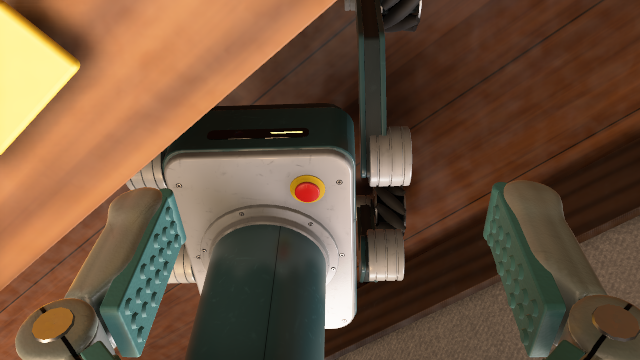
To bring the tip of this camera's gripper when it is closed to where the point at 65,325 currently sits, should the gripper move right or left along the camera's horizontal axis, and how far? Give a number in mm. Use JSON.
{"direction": "left", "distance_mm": 45}

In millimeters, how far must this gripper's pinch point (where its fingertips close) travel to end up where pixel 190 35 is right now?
207

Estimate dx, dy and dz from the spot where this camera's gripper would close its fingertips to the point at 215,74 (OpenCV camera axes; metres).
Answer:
(-0.064, -0.069, 0.186)

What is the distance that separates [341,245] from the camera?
2.508 ft

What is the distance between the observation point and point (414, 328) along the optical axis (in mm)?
1246

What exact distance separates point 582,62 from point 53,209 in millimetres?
1037

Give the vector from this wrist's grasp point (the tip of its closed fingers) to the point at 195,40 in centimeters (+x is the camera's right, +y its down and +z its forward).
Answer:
(-7.3, -8.5, 17.4)

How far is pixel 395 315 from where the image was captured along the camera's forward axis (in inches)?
50.68

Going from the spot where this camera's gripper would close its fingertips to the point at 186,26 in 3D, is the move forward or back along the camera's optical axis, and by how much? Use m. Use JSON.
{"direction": "forward", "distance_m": 0.169}

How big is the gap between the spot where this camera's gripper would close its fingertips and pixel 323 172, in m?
0.561

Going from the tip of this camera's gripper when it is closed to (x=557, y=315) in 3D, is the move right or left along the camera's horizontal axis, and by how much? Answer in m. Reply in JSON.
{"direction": "right", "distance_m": 0.037}

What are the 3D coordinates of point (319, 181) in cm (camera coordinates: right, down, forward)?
(-0.1, 0.2, 68.8)

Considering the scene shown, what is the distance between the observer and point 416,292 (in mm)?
1286

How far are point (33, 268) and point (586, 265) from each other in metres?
1.685

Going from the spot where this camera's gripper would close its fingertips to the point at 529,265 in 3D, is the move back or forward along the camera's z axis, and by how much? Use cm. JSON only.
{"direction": "back", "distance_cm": 2.6}

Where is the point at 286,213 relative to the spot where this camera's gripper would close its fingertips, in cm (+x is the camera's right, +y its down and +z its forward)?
(-4.9, 4.0, 59.8)

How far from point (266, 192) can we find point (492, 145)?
0.689 m

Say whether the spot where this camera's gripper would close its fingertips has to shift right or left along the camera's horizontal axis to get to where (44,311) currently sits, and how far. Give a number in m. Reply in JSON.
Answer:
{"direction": "left", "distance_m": 0.050}

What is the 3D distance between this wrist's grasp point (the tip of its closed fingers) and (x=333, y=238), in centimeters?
63.7

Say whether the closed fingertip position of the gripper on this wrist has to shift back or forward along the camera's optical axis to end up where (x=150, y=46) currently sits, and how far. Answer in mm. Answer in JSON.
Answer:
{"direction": "forward", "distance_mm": 177}
